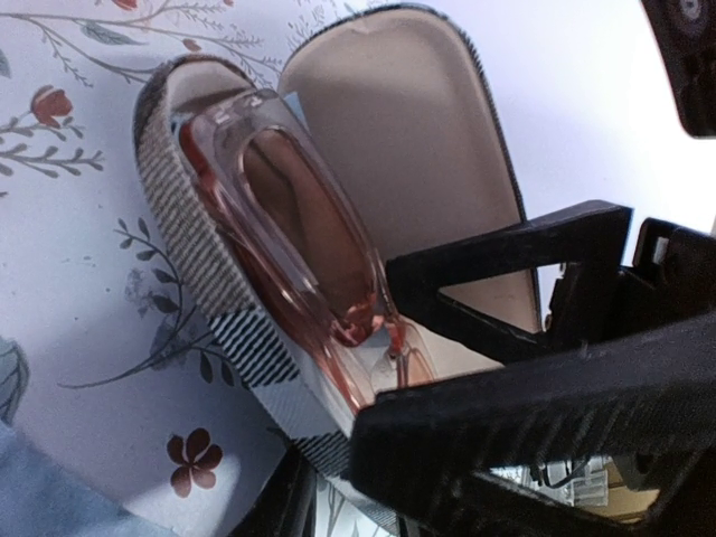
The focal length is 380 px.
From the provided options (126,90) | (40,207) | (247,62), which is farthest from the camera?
(247,62)

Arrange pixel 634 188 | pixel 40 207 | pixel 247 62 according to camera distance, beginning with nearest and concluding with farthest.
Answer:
pixel 40 207 → pixel 247 62 → pixel 634 188

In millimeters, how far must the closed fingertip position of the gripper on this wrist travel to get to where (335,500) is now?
36

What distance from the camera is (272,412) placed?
0.07 m

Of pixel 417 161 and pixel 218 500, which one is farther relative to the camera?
pixel 417 161

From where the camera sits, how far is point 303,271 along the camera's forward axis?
0.08 meters

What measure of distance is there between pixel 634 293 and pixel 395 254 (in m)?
0.08

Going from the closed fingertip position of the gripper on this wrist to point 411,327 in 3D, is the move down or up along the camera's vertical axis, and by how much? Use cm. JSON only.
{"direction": "up", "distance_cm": 3.1}

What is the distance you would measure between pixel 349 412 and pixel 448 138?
0.08 metres

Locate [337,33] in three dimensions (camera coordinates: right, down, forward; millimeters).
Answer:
(-5, -62, 90)

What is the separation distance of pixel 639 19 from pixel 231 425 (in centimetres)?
68.0

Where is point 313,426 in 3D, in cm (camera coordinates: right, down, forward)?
(-0.8, 3.2, 7.0)

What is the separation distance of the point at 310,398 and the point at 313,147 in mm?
63

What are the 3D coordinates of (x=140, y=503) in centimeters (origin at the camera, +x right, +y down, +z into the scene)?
(-4.7, 5.3, 6.3)

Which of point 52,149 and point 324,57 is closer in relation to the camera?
point 52,149

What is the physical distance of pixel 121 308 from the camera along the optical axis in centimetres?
7.5

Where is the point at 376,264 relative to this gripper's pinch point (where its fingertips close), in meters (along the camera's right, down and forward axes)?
(0.006, -0.051, 0.013)

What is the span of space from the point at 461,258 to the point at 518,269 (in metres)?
0.02

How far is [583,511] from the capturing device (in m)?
0.05

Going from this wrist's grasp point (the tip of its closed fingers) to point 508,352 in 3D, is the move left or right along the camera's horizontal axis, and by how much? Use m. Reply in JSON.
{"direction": "right", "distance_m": 0.049}

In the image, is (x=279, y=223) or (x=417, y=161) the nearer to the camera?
(x=279, y=223)

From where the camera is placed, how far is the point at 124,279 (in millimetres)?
78

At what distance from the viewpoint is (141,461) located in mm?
67

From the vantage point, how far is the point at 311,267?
0.286 ft

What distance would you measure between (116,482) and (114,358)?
2.7 cm

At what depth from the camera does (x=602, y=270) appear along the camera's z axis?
102 mm

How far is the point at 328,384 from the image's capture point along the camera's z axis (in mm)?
73
